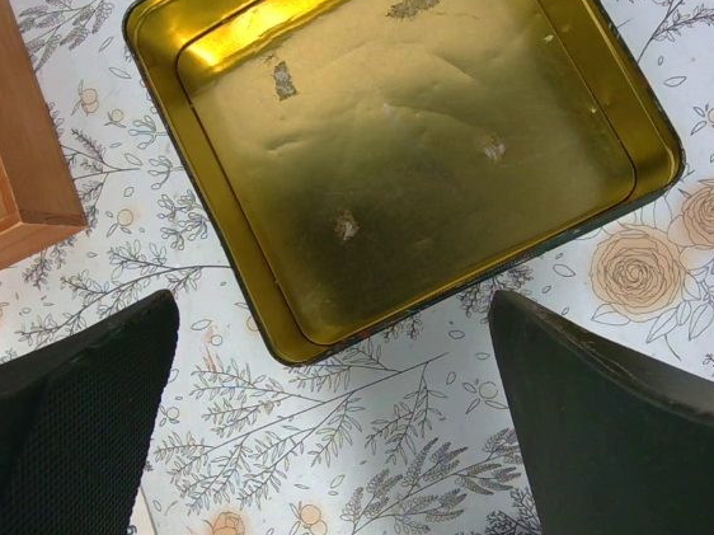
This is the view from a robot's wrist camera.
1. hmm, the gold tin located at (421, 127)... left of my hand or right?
Easy: right.
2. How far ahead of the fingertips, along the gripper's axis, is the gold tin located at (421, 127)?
Approximately 12.2 cm.
